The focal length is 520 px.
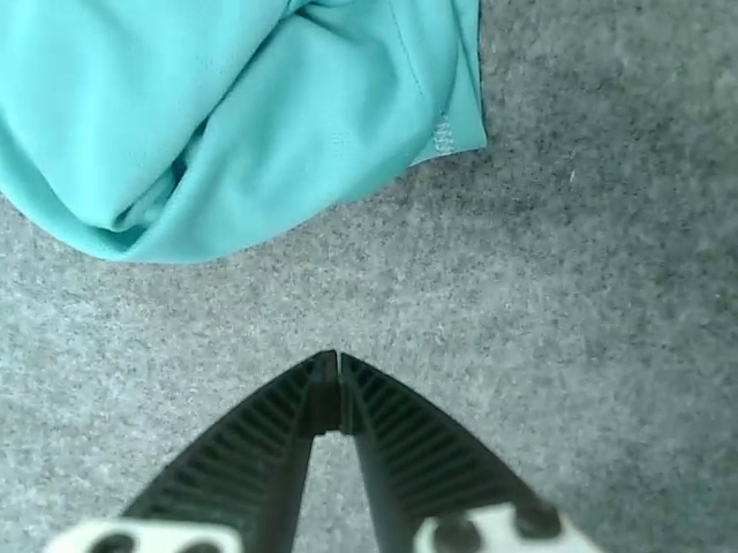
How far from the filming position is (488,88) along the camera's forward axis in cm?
18.4

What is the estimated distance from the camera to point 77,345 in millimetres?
219

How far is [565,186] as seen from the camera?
0.191 m

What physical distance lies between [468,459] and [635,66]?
0.155 metres

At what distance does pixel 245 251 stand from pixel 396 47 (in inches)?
3.68

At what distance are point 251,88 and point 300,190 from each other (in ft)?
0.111

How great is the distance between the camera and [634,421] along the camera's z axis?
21.2 centimetres

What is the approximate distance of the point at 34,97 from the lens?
0.470ft

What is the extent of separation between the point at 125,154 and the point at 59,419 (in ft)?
0.477

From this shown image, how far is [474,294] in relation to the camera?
203 millimetres

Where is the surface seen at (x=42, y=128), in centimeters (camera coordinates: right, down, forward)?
(-9.1, -4.2, 14.6)

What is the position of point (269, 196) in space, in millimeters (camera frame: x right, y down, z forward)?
(-31, -26, 166)

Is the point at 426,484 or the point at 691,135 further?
the point at 691,135

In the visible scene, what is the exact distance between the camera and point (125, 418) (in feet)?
0.741

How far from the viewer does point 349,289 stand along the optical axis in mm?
205

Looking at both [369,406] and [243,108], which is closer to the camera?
[369,406]

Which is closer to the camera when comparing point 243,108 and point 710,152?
point 243,108

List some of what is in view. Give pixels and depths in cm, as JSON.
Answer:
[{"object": "teal shirt", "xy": [231, 116], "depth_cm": 15.0}]
